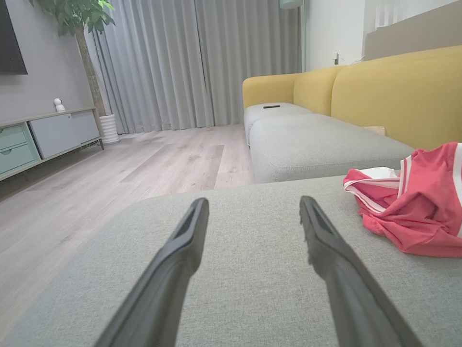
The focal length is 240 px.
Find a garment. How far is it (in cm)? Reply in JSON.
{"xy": [426, 203], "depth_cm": 26.9}
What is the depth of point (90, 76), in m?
2.858
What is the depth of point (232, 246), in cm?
33.7
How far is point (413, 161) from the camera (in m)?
0.317
